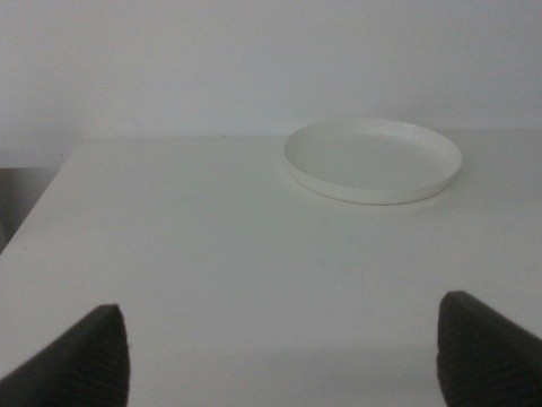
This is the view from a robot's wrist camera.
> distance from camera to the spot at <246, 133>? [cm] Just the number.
64.0
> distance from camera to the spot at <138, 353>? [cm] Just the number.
32.8
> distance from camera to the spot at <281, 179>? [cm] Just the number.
53.9
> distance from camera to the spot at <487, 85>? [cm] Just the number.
61.1
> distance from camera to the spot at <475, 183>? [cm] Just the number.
52.0
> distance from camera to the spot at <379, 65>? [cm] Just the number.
59.9
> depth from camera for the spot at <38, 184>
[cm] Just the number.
67.5
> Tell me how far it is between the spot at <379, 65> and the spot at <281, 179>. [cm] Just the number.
18.9
